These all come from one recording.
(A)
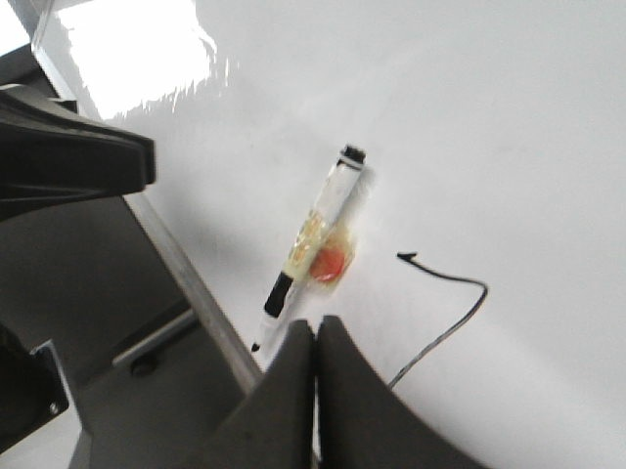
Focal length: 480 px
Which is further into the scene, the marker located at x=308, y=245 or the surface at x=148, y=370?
the surface at x=148, y=370
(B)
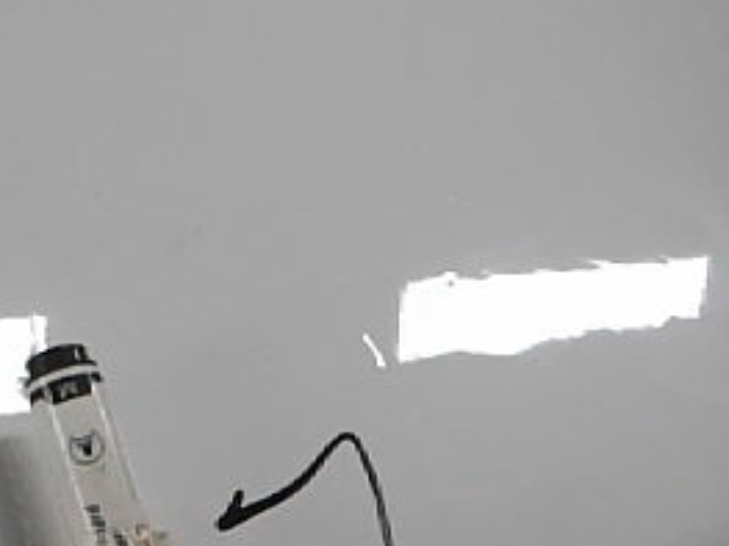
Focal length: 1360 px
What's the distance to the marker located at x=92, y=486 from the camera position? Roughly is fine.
roughly 0.27m
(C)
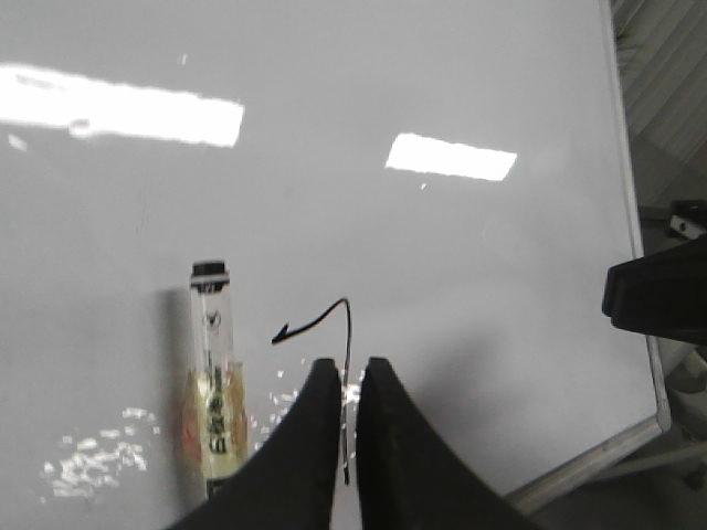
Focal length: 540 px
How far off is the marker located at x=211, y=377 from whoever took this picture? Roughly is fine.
roughly 0.21m
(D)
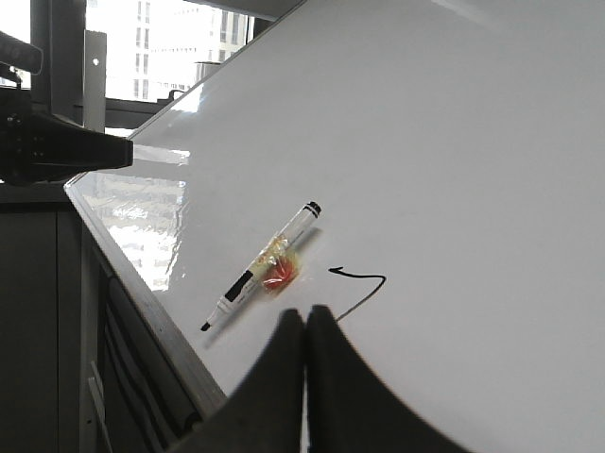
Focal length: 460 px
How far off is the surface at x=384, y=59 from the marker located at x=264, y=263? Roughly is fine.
roughly 0.34m
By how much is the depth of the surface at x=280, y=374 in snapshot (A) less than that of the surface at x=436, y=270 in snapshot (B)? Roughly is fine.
0.30m
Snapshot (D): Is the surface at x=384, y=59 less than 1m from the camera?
yes
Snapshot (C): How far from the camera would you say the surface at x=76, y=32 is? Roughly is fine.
roughly 0.21m
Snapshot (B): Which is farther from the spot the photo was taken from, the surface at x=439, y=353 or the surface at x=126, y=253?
the surface at x=439, y=353
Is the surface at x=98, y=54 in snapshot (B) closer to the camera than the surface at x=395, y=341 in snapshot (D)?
no
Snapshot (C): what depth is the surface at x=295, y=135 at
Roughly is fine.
roughly 0.27m
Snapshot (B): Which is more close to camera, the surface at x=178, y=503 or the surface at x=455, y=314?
the surface at x=178, y=503
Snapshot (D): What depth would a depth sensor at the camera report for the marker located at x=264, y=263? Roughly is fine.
roughly 0.38m
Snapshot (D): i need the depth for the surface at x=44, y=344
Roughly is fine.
roughly 0.97m
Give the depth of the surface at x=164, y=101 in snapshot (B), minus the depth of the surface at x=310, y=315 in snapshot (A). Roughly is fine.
0.05m
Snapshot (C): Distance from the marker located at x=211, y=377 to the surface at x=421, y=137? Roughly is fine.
roughly 0.20m
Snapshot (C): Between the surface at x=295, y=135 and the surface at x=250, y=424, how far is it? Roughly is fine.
roughly 0.14m
